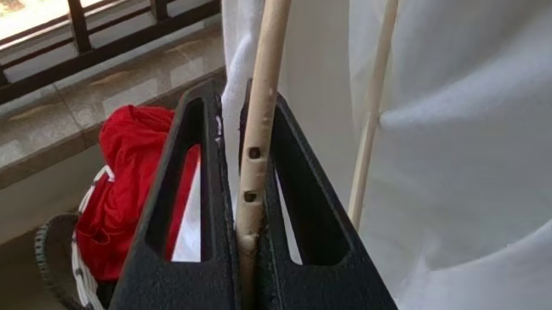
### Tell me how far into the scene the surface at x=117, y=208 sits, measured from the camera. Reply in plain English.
The camera is separated from the surface at x=117, y=208 by 604 millimeters.

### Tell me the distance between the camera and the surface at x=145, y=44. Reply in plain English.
The surface at x=145, y=44 is at a depth of 805 millimeters.

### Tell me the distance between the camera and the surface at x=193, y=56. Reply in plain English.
The z-distance from the camera to the surface at x=193, y=56 is 847 millimeters.

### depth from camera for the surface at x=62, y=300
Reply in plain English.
The surface at x=62, y=300 appears at a camera distance of 524 millimeters.

